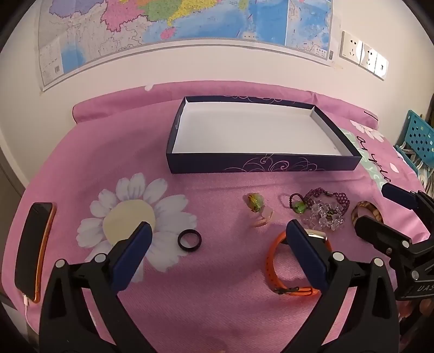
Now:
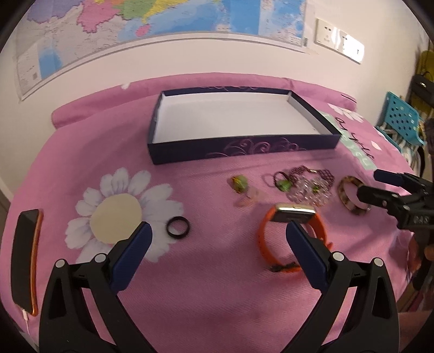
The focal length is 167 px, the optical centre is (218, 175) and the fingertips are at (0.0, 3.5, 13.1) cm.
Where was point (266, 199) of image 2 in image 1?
[280, 220]
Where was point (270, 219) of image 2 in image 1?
[281, 241]
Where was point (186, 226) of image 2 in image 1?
[197, 240]
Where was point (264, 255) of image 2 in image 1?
[270, 277]
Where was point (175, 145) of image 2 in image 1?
[194, 156]
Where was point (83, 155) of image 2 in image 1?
[101, 155]
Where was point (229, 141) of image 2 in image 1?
[249, 157]
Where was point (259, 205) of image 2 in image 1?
[272, 226]
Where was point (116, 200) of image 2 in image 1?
[131, 205]
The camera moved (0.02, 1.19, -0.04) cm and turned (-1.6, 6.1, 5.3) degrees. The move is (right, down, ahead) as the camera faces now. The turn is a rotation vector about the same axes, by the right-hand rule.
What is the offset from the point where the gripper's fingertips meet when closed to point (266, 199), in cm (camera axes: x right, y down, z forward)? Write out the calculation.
Match in image 1: (280, 220)
Lens distortion: too large to triangulate
Depth ≈ 16.7 cm
Right of the camera ≈ 5.0 cm
Down from the camera ≈ 2.5 cm
From the fingertips = (right, down, depth) − fingertips = (5.0, 2.5, 16.7) − (0.0, 3.5, 13.1) = (5.0, -1.0, 3.6) cm
Between the fingers? no
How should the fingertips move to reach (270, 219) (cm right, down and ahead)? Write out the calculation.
Match in image 1: (281, 241)
Lens distortion: too large to triangulate
Depth ≈ 14.6 cm
Right of the camera ≈ 4.8 cm
Down from the camera ≈ 4.2 cm
From the fingertips = (right, down, depth) − fingertips = (4.8, 4.2, 14.6) − (0.0, 3.5, 13.1) = (4.8, 0.7, 1.5) cm
Between the fingers? maybe
